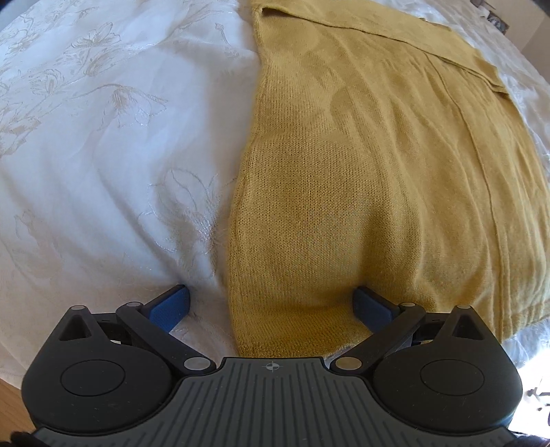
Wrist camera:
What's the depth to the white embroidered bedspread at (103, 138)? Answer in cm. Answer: Depth: 11.1 centimeters.
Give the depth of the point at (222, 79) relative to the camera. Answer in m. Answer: I'd estimate 0.147 meters.
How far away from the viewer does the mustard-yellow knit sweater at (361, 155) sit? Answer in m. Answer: 0.123 meters, roughly.
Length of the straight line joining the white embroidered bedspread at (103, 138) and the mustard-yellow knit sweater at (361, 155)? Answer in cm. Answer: It comes to 13.9 centimeters.
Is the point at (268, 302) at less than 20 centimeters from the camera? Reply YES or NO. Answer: YES
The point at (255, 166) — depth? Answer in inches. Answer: The depth is 4.7 inches.
